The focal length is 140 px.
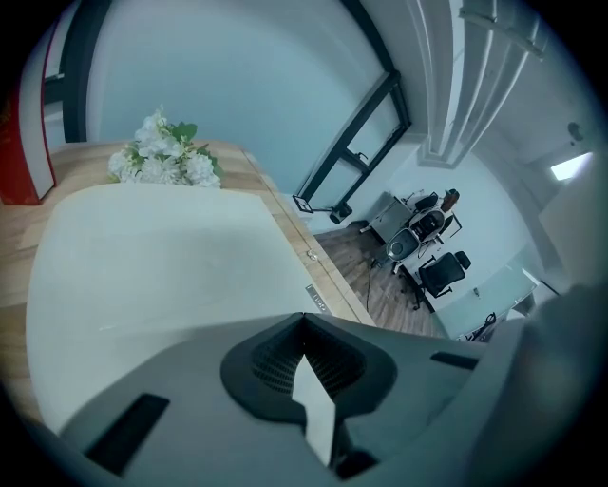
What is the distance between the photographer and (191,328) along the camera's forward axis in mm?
65

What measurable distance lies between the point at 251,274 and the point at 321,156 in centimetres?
137.1

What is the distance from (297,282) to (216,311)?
7.3cm

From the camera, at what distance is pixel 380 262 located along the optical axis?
6.521 ft

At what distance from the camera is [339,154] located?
1.17 meters

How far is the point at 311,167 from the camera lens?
4.077ft

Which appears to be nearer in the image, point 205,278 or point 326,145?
point 205,278

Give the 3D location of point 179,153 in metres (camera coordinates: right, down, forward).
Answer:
(-0.167, -0.123, 0.140)

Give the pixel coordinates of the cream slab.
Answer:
(153,267)

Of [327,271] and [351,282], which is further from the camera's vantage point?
[351,282]

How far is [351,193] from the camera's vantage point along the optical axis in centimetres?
201.6

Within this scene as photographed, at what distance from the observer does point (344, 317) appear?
206 mm

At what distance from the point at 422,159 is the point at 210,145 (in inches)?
117.06

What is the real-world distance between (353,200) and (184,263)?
7.429 ft

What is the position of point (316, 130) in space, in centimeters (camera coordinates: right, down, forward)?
(11.4, -85.9, 92.5)

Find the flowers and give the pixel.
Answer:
[164,158]

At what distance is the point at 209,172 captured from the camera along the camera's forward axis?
6.95 inches

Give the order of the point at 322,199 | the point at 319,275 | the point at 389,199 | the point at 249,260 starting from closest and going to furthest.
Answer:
the point at 249,260 < the point at 319,275 < the point at 322,199 < the point at 389,199

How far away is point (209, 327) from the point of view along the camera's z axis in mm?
71
